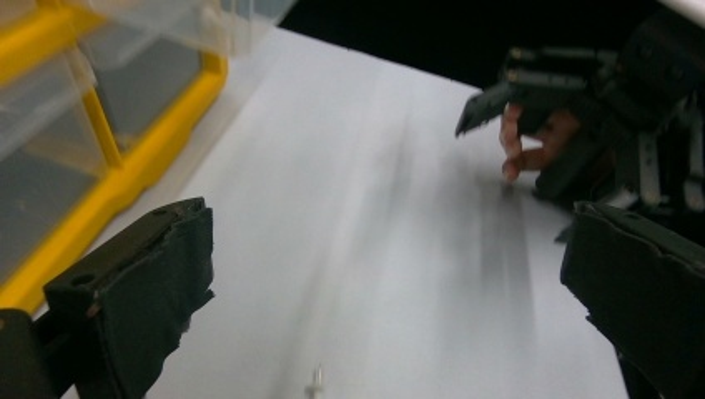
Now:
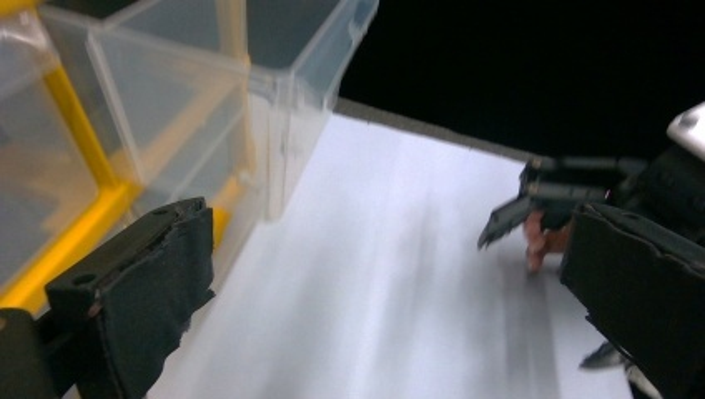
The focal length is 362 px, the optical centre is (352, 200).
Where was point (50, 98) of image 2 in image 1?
out of view
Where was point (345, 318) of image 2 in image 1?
[317, 220]
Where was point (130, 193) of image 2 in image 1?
[71, 23]
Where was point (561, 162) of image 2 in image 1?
[540, 51]
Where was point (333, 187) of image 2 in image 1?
[308, 102]
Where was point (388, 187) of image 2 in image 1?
[366, 106]
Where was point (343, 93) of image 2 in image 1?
hidden
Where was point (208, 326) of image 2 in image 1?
hidden
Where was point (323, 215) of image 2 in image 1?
[297, 126]
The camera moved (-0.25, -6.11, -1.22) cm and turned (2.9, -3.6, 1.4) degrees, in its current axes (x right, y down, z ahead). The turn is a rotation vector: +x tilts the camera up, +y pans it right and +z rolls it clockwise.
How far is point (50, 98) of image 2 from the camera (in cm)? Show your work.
Same point in image 1: out of view, so can't triangulate
Depth by eye: about 12.9 cm
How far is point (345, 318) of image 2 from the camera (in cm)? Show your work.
Same point in image 1: (317, 220)
Lens distortion: small
With the camera's turn undone = (317, 220) rotated by (-2.9, 3.6, -1.4) degrees = (340, 239)
Disparity in y = 239 - 318 = -79 px
Pixels from centre = 239 - 200 = 39 px
Depth = (focal length * move down - pixels from centre * move ahead) / disparity = (362 * (-6.11) - 39 * (-1.22)) / (-79) = (-2211.82 - (-47.58)) / (-79) = -2164.24 / (-79) = 27.4 cm
